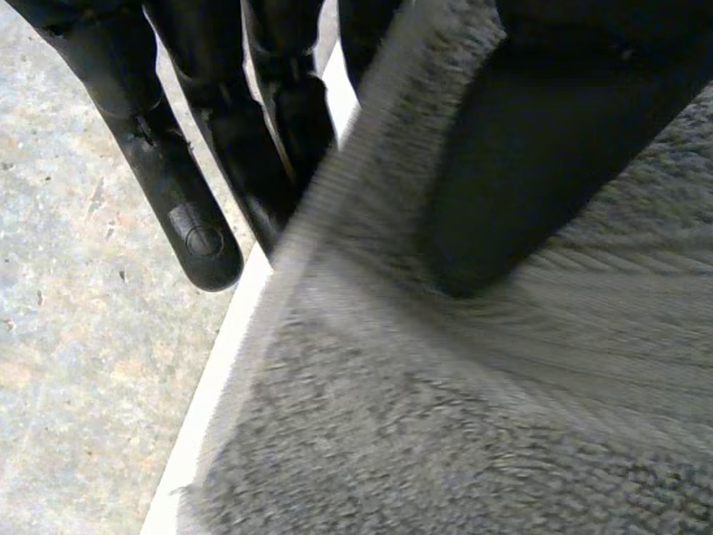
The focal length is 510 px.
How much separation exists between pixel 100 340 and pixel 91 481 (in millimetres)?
126

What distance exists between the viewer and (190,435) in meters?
0.45

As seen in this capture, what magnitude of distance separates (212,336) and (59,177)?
0.19m

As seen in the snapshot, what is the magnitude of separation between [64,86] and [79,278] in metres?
0.16

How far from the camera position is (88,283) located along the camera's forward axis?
0.44 m

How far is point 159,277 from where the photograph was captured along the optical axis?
466 millimetres

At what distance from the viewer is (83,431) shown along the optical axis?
0.44m

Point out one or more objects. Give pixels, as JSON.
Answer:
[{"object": "towel", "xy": [527, 417]}]

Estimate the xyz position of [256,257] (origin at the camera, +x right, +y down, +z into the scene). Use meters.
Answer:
(-0.094, -0.009, 0.483)

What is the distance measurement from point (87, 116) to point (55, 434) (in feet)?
0.90

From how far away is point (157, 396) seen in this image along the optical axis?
0.47m

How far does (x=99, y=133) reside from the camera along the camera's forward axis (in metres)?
0.44

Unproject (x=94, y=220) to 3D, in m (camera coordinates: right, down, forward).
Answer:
(-0.227, -0.041, 0.441)

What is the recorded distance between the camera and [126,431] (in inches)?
18.05

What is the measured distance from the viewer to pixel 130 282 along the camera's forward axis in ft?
1.50
